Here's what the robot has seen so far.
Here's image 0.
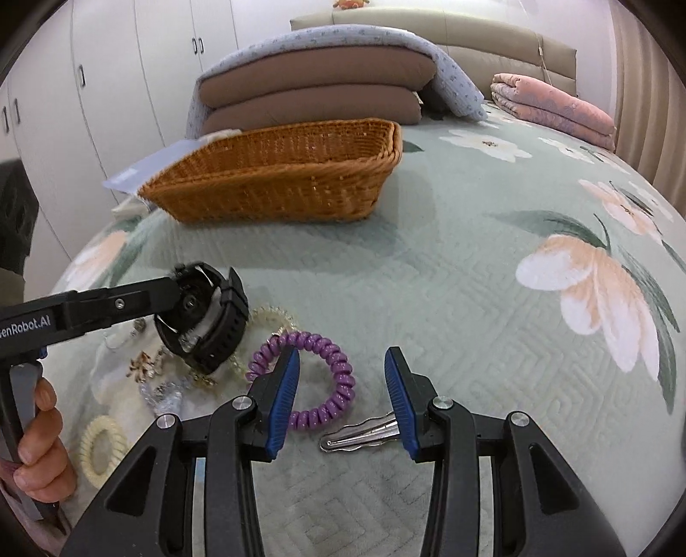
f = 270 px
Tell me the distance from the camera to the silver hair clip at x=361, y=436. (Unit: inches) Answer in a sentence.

Seen from the camera, the silver hair clip at x=361, y=436 lies at a depth of 4.1 in.

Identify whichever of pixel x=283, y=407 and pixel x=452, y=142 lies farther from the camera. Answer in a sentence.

Of pixel x=283, y=407 and pixel x=452, y=142, the one farther from the camera is pixel x=452, y=142.

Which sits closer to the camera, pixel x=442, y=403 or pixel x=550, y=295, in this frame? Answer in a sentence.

In the comparison between pixel x=442, y=403 and pixel x=550, y=295, the closer to the camera is pixel x=442, y=403.

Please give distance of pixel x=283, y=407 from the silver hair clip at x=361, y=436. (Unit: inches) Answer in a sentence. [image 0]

The 3D distance between pixel x=283, y=407 and the silver hair clip at x=361, y=436 comes to 1.8 in.

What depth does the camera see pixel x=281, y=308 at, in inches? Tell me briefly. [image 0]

Pixel x=281, y=308 appears at a camera distance of 6.6 in.

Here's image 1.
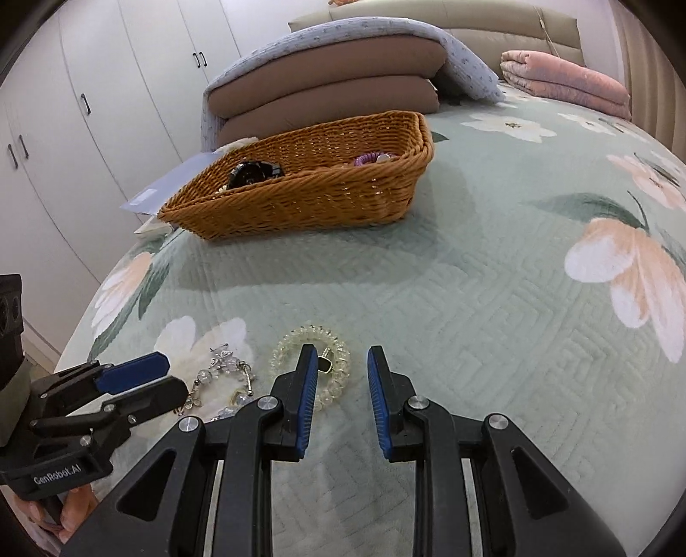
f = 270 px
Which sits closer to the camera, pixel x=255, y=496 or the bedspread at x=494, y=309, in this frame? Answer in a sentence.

Checking pixel x=255, y=496 against the bedspread at x=494, y=309, the one with less depth is pixel x=255, y=496.

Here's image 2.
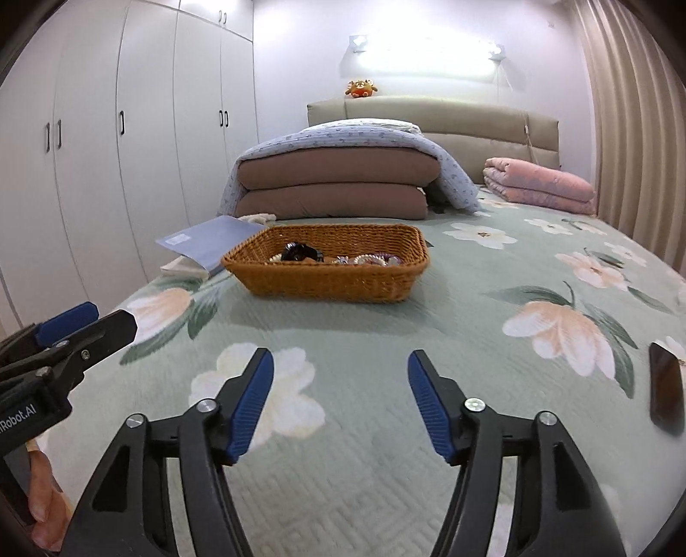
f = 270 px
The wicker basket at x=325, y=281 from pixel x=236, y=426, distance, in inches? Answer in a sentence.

The estimated distance from pixel x=236, y=426 to the wicker basket at x=325, y=281 is 10.4 in.

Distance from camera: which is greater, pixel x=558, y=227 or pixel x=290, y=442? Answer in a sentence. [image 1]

Between pixel x=558, y=227 and pixel x=290, y=442, the one lying at greater depth is pixel x=558, y=227.

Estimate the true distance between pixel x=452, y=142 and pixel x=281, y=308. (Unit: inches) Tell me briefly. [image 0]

Pixel x=452, y=142 and pixel x=281, y=308 sit about 17.2 in from each other.

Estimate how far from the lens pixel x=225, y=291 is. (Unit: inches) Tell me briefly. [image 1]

Along the camera's viewing axis, pixel x=225, y=291 is 8.1 in out.

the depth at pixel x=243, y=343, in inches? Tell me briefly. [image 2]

The distance from the camera to pixel x=243, y=343 is 11.0 in.

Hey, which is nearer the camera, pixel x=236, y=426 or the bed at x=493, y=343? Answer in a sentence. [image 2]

Looking at pixel x=236, y=426 and the bed at x=493, y=343, the camera sits closer to pixel x=236, y=426.

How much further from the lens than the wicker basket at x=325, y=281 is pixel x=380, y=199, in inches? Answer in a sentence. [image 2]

Along the depth axis, pixel x=380, y=199 lies beyond the wicker basket at x=325, y=281 by 15.6 in.

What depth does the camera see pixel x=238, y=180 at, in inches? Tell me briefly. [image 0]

The distance between the lens and pixel x=238, y=180 is 7.4 in.

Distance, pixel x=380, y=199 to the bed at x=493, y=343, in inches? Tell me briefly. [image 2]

From pixel x=380, y=199 to the bed at x=493, y=343 it is 22.0 in.

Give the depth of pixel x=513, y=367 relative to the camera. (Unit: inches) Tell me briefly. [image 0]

The range from the camera to pixel x=513, y=367 is 4.7 in.

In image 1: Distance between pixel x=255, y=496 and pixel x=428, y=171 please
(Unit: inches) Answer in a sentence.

Measured point to point, pixel x=255, y=496 and pixel x=428, y=171 are 11.9 in apart.

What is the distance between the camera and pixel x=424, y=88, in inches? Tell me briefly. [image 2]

Pixel x=424, y=88 lies at roughly 58.6 in from the camera.

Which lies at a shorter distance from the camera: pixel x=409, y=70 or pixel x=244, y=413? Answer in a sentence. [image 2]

Comparing how far pixel x=409, y=70 and pixel x=244, y=413 are from the camera, the nearer is pixel x=244, y=413.

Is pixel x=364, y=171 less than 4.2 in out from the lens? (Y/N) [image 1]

N.

